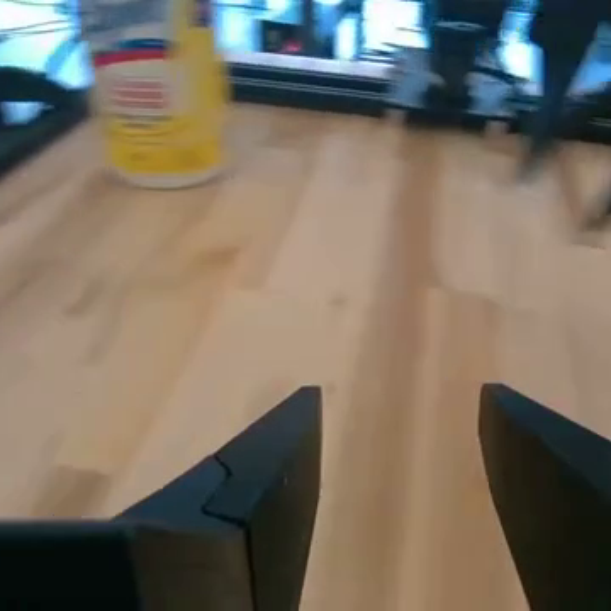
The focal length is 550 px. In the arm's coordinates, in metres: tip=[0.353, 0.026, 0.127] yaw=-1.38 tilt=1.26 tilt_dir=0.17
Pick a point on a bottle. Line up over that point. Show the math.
Bottle: pixel (158, 67)
Going straight down, the gripper lands: below the image
Offset right in the image ≈ -0.152 m
Offset up in the image ≈ 0.341 m
Image right, in the arm's axes = (cos(yaw), sin(yaw)) = (cos(-1.38), sin(-1.38)) = (0.190, -0.982)
Image up, in the arm's axes = (-sin(yaw), cos(yaw)) = (0.982, 0.190)
Move = offset right * image right + offset up * image up = -0.152 * (0.190, -0.982) + 0.341 * (0.982, 0.190) = (0.306, 0.214) m
New position = tip + move = (0.353, 0.026) + (0.306, 0.214) = (0.659, 0.240) m
Distance to move = sqrt(0.306^2 + 0.214^2) = 0.373 m
Lined up before moving (within 0.02 m)? 0.373 >= 0.02, so no
